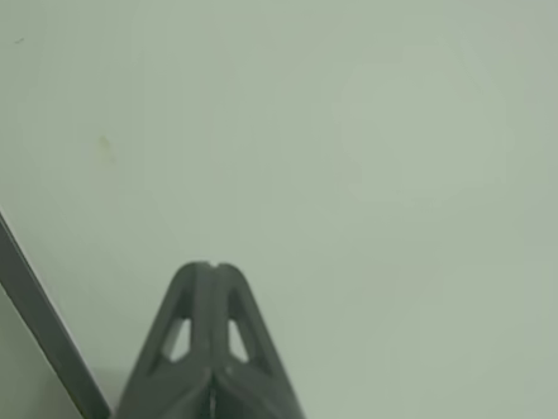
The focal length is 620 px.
| the point at (84, 50) depth | 593 mm |
| the point at (138, 131) depth | 627 mm |
| the point at (435, 367) depth | 728 mm |
| the point at (123, 194) depth | 663 mm |
| the point at (368, 190) depth | 637 mm |
| the point at (294, 172) depth | 636 mm |
